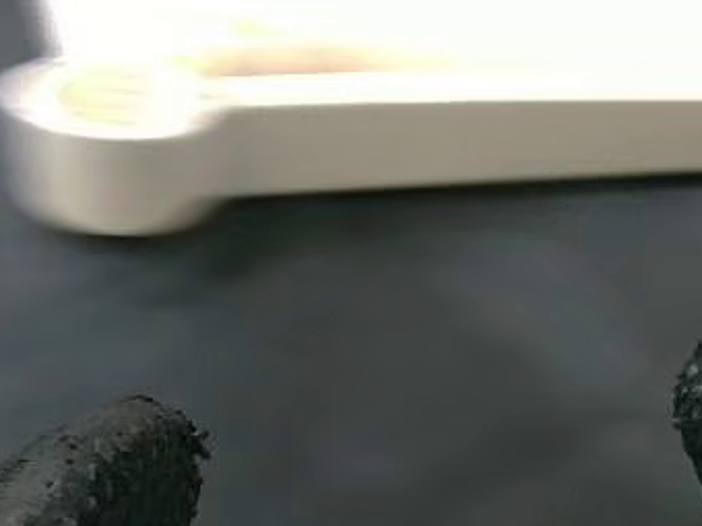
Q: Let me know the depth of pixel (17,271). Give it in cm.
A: About 22.1 centimeters from the camera.
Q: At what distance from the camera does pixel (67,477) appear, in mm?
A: Estimated at 73 millimeters.
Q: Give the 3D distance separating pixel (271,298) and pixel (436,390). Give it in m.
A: approx 0.052 meters
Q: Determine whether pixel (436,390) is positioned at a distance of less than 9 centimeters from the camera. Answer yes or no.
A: No.
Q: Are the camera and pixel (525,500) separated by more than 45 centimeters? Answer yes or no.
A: No.
